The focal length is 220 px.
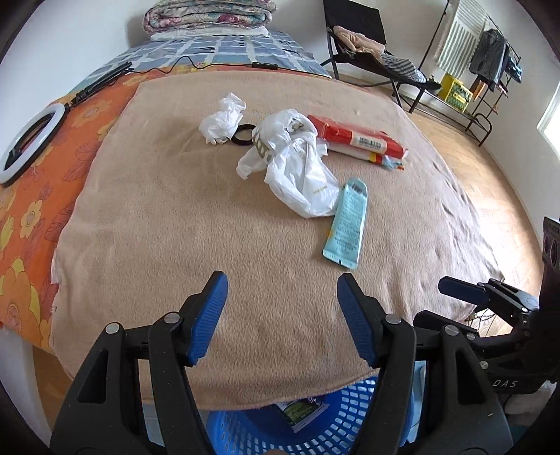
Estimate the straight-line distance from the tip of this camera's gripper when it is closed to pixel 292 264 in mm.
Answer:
52

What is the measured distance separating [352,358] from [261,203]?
0.17 meters

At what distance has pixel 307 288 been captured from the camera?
174mm

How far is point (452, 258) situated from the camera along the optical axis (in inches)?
8.97

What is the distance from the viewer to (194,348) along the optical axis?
0.201 ft

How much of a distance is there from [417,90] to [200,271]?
237.2 centimetres

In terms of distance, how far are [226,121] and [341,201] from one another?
0.511 ft

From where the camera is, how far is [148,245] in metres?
0.16

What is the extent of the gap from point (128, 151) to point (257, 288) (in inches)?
9.08

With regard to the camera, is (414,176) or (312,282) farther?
(414,176)

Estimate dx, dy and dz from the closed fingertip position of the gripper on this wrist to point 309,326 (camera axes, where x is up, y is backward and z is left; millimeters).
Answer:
(-50, -26, -23)

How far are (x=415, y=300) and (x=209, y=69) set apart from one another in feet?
1.94

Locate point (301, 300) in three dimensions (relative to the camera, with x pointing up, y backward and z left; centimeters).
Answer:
(-6.5, -16.7, -1.7)

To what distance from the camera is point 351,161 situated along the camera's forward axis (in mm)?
274

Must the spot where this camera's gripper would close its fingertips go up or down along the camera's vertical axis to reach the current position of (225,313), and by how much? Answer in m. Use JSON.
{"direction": "down", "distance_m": 0.036}

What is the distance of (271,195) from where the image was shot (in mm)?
215

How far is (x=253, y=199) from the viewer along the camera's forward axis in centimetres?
20.8

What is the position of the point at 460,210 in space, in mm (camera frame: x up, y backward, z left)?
(18, -294, -329)

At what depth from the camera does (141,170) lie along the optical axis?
202mm

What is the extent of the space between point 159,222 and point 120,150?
140mm

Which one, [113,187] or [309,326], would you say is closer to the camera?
[309,326]

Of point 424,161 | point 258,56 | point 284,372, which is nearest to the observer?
point 284,372

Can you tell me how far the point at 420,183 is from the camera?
29.5 centimetres

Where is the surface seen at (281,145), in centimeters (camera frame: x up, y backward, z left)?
(7.3, -20.0, -0.1)

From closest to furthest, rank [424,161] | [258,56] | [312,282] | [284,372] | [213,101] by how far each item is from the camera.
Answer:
[284,372], [312,282], [213,101], [424,161], [258,56]

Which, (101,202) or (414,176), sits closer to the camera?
(101,202)

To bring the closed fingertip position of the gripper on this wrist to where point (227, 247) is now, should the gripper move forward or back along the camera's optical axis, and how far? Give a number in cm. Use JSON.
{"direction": "forward", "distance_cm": 4.7}
